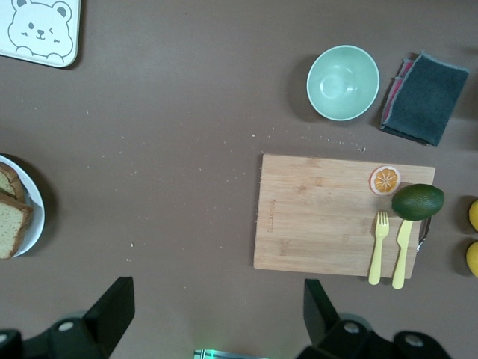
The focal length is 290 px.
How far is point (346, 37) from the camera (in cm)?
50.8
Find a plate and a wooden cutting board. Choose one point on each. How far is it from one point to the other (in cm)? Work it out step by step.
Plate: at (33, 200), depth ~ 56.7 cm
Wooden cutting board: at (319, 206), depth ~ 56.2 cm
Difference across the image ~ 56.3 cm
Depth difference = 56.7 - 56.2 = 0.5 cm
Total distance = sqrt(difference across the image**2 + depth difference**2) = sqrt(56.3**2 + 0.5**2) = 56.3 cm
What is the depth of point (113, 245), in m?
0.611
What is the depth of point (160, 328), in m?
0.653
